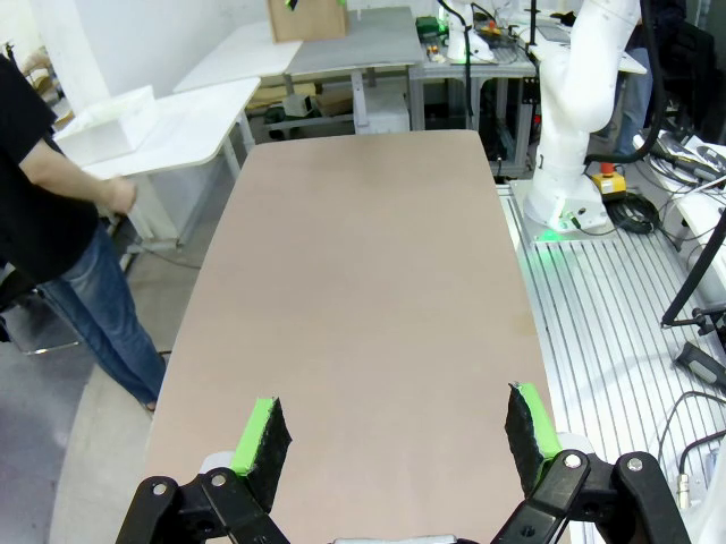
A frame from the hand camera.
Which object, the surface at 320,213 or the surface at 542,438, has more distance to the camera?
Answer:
the surface at 320,213
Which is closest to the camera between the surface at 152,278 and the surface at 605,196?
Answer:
the surface at 605,196
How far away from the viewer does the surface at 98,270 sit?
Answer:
around 0.97 m
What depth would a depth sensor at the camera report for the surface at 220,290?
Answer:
around 0.74 m
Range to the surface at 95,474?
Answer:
around 1.39 m
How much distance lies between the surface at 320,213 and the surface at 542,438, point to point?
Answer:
around 0.78 m
